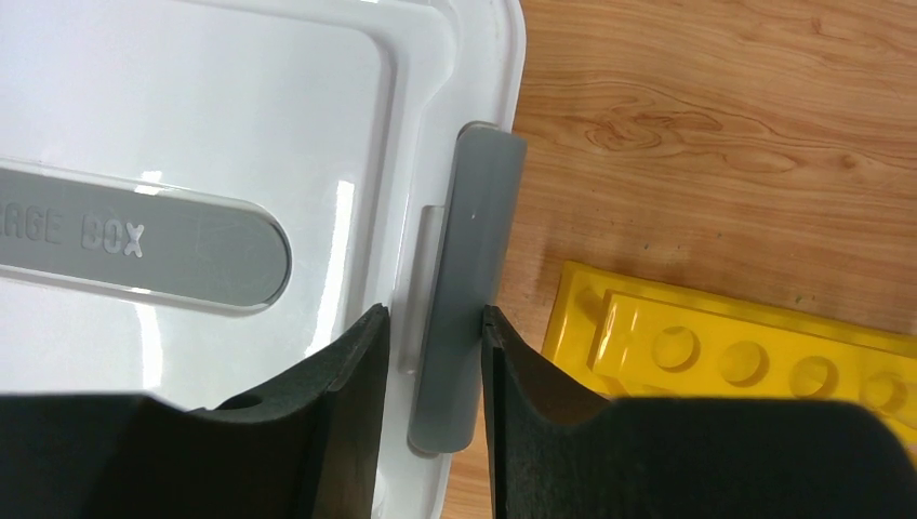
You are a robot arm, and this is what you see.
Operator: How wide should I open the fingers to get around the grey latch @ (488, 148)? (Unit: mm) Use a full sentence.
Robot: The width across the grey latch @ (488, 148) works out to 19 millimeters.
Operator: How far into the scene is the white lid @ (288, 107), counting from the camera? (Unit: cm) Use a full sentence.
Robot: The range from the camera to the white lid @ (288, 107) is 14.7 centimeters.
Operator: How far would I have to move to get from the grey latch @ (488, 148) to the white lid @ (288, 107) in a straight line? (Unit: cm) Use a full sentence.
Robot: A straight line from the grey latch @ (488, 148) to the white lid @ (288, 107) would be 6.6 centimeters long.
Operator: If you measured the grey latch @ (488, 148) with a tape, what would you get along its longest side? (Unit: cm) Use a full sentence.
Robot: Taking its longest dimension, the grey latch @ (488, 148) measures about 10.0 centimeters.
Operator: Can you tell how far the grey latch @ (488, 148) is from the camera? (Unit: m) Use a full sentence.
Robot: From where the picture was taken, the grey latch @ (488, 148) is about 0.137 meters away.
